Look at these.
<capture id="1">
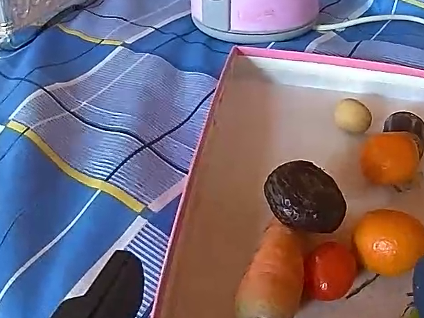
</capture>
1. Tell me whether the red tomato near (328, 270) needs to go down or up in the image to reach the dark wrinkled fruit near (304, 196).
up
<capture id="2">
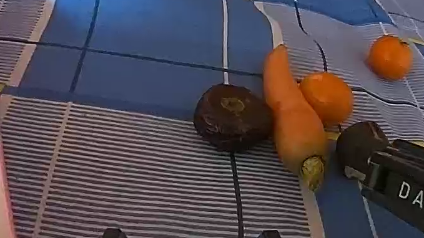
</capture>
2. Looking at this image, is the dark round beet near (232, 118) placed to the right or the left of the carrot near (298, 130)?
left
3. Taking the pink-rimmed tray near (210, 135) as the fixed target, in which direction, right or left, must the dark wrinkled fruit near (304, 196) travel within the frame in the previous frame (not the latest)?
left
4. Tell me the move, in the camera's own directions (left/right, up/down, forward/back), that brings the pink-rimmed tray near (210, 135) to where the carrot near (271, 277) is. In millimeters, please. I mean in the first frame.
right: 41; down: 66; back: 92
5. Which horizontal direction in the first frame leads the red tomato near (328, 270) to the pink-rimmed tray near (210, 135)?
left
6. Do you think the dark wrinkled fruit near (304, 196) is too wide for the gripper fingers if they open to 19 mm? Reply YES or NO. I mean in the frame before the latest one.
YES.
